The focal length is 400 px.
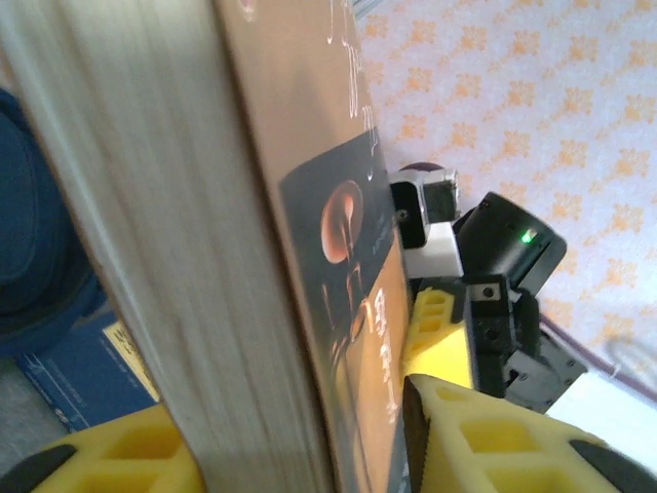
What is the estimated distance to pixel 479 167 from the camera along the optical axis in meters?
0.722

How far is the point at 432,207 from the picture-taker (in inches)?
9.06

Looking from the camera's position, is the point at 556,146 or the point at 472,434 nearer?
the point at 472,434

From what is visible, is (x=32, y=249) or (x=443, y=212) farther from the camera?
(x=32, y=249)

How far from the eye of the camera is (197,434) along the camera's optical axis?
0.061 m

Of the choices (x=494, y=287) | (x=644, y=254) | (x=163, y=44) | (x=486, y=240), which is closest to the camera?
(x=163, y=44)

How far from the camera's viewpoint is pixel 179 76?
0.049 meters

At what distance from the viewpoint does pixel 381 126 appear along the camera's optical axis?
78.4cm

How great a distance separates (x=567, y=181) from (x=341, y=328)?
2.411ft

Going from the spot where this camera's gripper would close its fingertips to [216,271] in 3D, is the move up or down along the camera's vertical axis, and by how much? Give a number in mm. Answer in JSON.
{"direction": "up", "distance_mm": 31}

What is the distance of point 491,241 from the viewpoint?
11.20 inches

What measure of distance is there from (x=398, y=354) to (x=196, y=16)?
0.421 feet

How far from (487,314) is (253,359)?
20.0 cm

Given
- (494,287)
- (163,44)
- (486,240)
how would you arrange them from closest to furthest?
(163,44) → (494,287) → (486,240)

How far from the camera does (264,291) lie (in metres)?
0.057

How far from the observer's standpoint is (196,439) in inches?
2.40

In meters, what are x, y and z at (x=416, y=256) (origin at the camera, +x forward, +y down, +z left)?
(0.239, 0.005, -0.055)

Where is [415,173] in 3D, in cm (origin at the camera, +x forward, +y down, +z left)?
(23.2, -4.3, -5.3)

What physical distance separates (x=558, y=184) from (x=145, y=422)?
759 millimetres

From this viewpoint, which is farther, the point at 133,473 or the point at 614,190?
the point at 614,190

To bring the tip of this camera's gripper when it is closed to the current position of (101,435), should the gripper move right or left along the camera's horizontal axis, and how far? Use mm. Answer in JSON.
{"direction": "left", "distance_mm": 38}

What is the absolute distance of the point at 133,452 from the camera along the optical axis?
69 millimetres

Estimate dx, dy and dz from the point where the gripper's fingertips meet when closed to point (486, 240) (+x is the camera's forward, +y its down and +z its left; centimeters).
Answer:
(19.3, -3.9, -11.5)

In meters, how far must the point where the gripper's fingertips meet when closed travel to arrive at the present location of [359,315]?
0.020

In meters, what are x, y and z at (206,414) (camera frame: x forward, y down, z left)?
(0.060, 0.025, 0.018)

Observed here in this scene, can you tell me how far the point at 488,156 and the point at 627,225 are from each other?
24.7 cm

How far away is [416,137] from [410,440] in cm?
73.5
